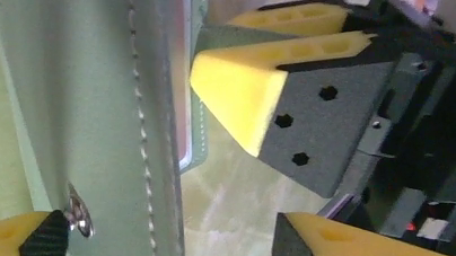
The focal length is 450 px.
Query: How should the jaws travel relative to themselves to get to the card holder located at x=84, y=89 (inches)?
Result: left 0.7, up 0.9, forward 0.3
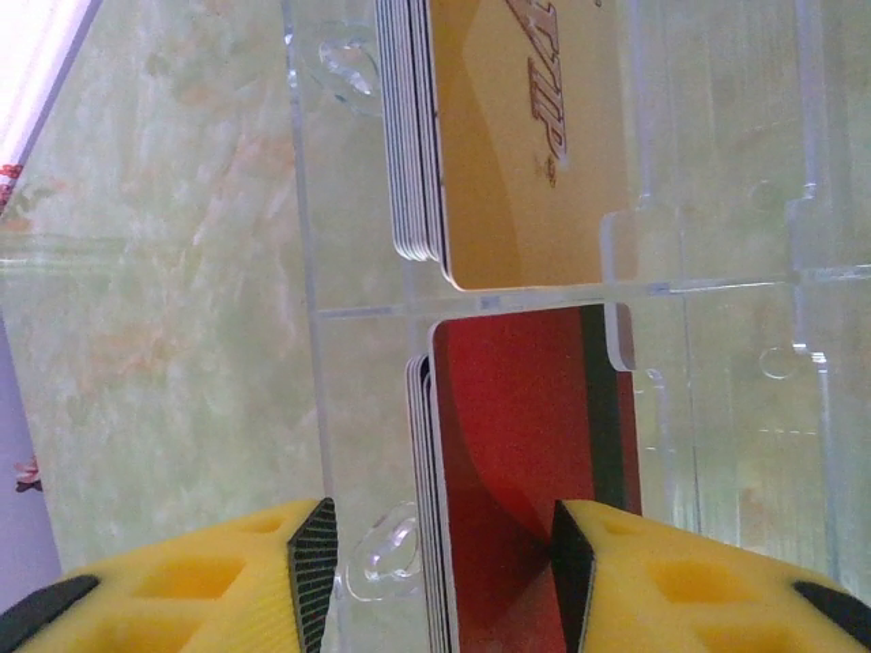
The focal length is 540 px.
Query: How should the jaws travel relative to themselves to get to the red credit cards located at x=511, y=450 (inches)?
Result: right 0.4, up 0.5, back 0.1
